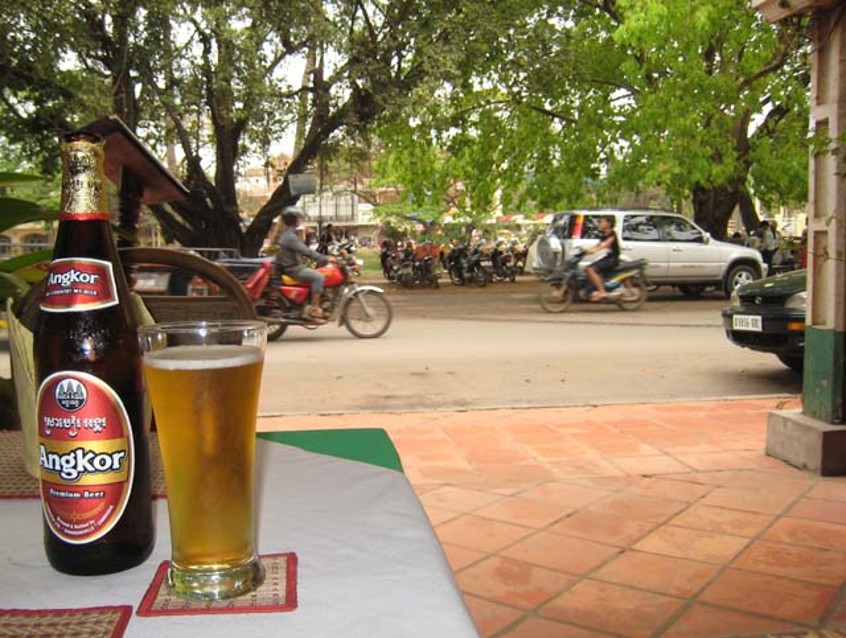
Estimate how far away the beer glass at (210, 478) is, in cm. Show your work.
Edges: (202, 322), (202, 599)
Actual size ≈ 27.5 cm
Size in the image = 599 - 322 = 277 px
Focal length ≈ 830 px
Distance = focal length * actual size / size in the image = 830 * 27.5 / 277 = 82.4 cm
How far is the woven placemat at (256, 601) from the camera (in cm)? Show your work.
Edges: (147, 587), (297, 581)
Actual size ≈ 13.9 cm
Size in the image = sqrt((297 - 147)^2 + (587 - 581)^2) = 150 px
Distance = focal length * actual size / size in the image = 830 * 13.9 / 150 = 76.9 cm
